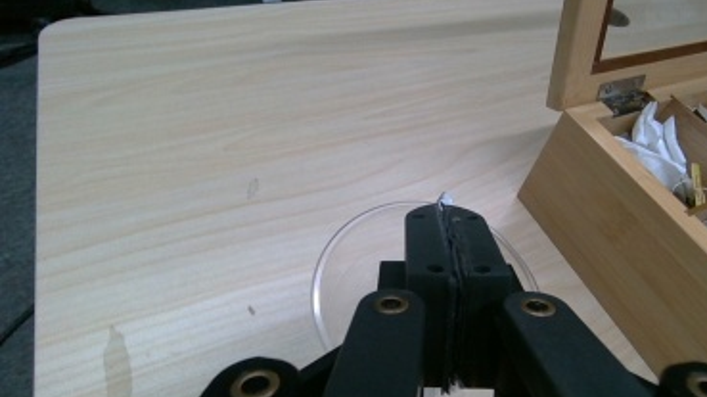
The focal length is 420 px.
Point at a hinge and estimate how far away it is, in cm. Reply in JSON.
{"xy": [621, 94], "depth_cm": 24.5}
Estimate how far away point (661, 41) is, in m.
0.26
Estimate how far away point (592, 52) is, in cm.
22.0
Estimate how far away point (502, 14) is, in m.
0.45
